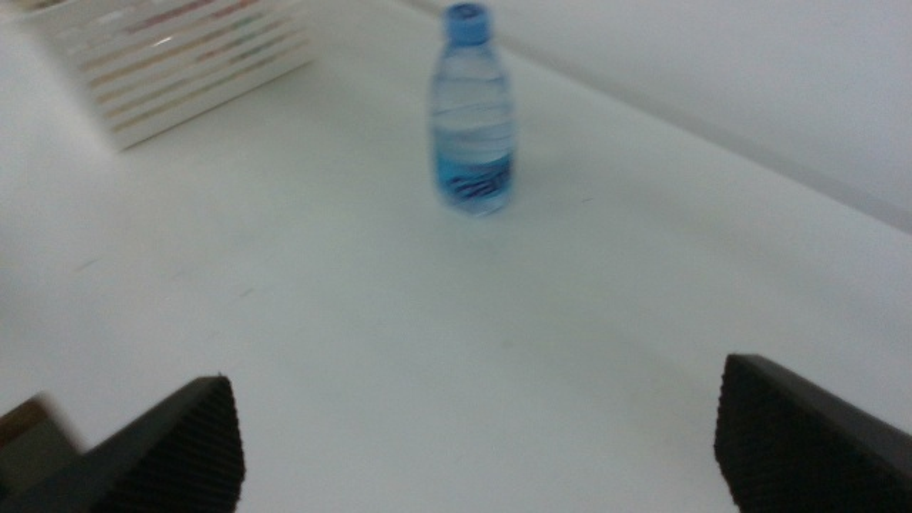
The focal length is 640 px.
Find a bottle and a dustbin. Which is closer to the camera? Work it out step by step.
Bottle: pixel (473, 120), depth ≈ 46.4 cm
Dustbin: pixel (187, 59), depth ≈ 57.4 cm
Comparison: 46.4 < 57.4
Closer: bottle
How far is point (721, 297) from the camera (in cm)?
46.2
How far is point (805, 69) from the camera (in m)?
0.545
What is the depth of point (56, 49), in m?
0.485
